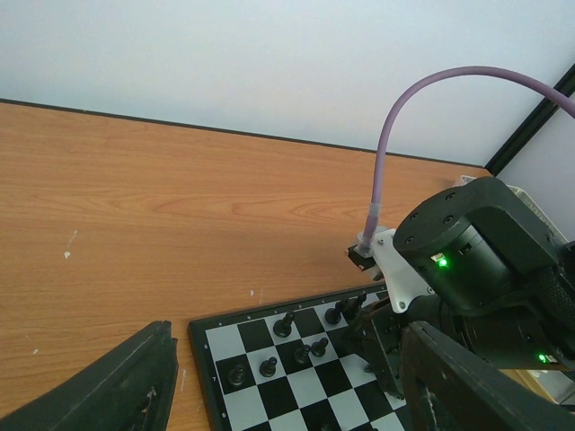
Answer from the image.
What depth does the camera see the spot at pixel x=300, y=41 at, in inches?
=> 23.4 in or so.
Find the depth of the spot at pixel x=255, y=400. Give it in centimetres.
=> Around 31.5 cm.
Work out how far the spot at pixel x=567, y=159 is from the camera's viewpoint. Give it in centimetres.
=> Roughly 77.8 cm.
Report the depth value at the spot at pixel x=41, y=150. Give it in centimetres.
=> I'd say 47.3 cm.
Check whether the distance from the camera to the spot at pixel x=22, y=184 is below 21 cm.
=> No.
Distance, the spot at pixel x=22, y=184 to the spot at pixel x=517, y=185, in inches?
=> My estimate is 40.2 in.
